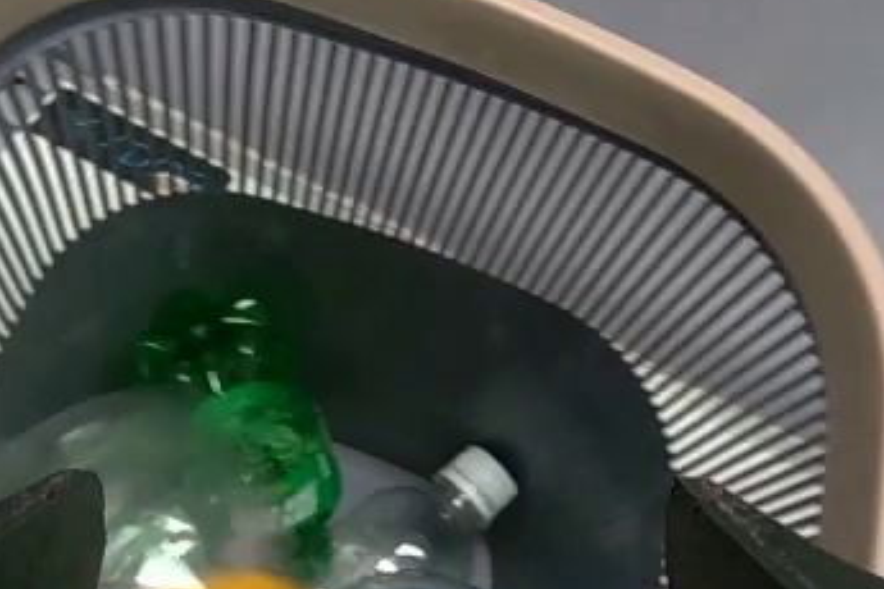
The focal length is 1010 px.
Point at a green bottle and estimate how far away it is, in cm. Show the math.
Pixel: (221, 346)
Edges: (172, 296), (326, 537)
Apparent size = √((326 − 172)² + (537 − 296)²) = 286 px
Actual size ≈ 10.7 cm
Distance = focal length × actual size ÷ apparent size = 1010 × 10.7 ÷ 286 = 37.8 cm
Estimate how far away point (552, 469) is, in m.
0.394
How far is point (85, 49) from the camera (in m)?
0.264
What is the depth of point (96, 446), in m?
0.351
